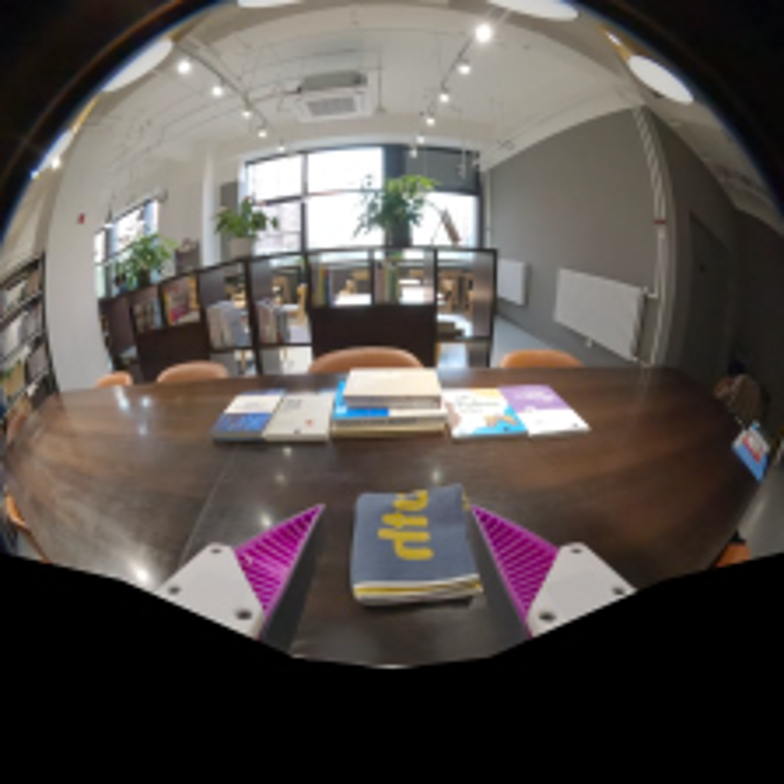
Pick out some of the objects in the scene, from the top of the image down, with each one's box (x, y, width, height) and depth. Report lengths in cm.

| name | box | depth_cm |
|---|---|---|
| green potted plant | [354, 175, 84, 73] | 152.4 |
| green potted plant | [217, 196, 63, 63] | 165.7 |
| dark wooden bookshelf | [98, 245, 399, 137] | 169.2 |
| white radiator | [497, 259, 31, 45] | 450.8 |
| white radiator | [553, 270, 91, 90] | 240.0 |
| orange chair | [308, 346, 116, 28] | 109.1 |
| orange chair | [500, 350, 84, 18] | 112.8 |
| orange chair | [158, 360, 70, 25] | 106.1 |
| stack of books | [332, 368, 116, 70] | 70.7 |
| beige book | [343, 368, 98, 42] | 73.9 |
| blue and white book | [332, 382, 116, 45] | 68.7 |
| purple and white book | [500, 385, 92, 53] | 77.4 |
| blue and white book | [210, 388, 77, 53] | 71.4 |
| blue and white book | [444, 388, 84, 53] | 75.5 |
| stack of books | [350, 483, 133, 123] | 37.6 |

